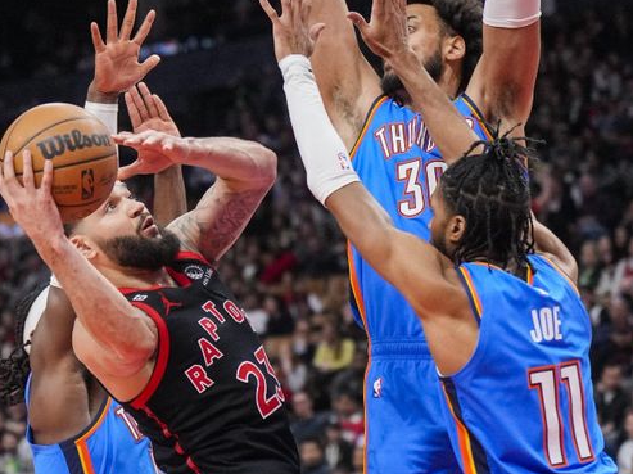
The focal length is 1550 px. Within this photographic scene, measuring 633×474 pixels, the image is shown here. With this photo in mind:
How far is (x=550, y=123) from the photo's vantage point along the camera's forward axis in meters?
18.3

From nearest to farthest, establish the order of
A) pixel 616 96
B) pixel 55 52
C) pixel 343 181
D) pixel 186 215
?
pixel 343 181 → pixel 186 215 → pixel 616 96 → pixel 55 52

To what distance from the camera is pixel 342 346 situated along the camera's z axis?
48.4ft

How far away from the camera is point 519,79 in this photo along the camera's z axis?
4.96 m

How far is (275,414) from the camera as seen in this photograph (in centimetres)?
477

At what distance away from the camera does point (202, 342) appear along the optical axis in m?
4.72

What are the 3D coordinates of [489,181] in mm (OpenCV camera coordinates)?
(473, -151, 4228)

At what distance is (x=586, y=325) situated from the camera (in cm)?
428

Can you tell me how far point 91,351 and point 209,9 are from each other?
20.3 m

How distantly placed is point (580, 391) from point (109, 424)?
1.87m

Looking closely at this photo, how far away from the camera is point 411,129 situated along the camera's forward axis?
5.09m

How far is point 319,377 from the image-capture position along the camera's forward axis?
1448cm

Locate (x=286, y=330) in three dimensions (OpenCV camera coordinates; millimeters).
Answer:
(-309, 977, 16172)

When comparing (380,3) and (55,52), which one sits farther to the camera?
(55,52)

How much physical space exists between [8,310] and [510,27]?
15994 millimetres

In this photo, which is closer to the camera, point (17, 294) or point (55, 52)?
point (17, 294)

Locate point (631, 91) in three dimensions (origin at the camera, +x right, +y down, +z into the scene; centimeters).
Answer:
(369, -170, 1820)

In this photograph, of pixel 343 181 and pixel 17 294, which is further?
pixel 17 294

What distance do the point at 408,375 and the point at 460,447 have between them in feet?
1.99

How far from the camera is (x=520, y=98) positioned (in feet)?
16.4

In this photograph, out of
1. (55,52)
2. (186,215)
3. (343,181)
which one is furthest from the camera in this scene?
(55,52)

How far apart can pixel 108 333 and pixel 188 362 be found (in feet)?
1.24

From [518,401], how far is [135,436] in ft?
5.97
